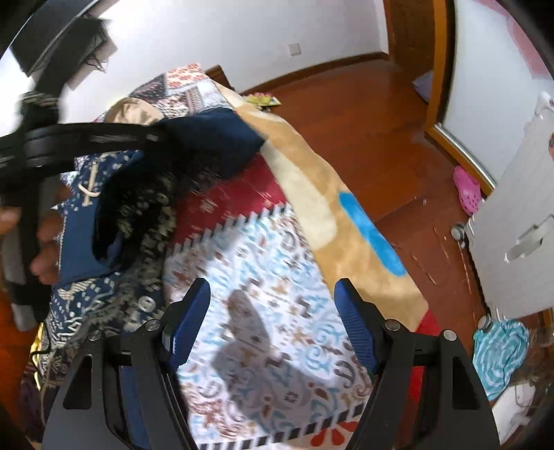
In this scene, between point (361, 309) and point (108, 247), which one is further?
point (108, 247)

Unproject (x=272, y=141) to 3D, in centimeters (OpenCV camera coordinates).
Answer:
(0.2, -10.2, 23.5)

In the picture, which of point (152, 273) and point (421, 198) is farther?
point (421, 198)

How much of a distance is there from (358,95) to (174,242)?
1354 mm

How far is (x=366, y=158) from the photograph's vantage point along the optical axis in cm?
81.4

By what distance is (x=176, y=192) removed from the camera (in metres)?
0.197

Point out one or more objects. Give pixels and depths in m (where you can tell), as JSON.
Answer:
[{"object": "tan blanket", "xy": [311, 194], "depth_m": 0.193}, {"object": "bedspread", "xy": [263, 263], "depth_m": 0.148}, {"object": "garment", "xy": [80, 249]}, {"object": "white cabinet", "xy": [519, 235]}, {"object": "navy cloth", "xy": [215, 145]}, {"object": "teal cloth", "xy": [498, 353]}]

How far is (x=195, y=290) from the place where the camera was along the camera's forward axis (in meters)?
0.096

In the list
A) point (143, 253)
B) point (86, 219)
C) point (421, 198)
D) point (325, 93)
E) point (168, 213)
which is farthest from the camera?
point (325, 93)

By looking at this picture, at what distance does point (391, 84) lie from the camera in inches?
40.93

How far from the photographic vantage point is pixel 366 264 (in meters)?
0.160

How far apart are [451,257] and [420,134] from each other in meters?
0.628

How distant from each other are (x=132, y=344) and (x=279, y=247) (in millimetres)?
117

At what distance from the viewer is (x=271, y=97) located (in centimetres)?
121.7

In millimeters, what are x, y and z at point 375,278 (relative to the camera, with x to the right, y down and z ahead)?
(85, 40, 154)

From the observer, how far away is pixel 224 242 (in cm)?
16.2

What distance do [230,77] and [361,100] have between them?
87.1 centimetres

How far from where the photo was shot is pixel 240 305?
5.24 inches
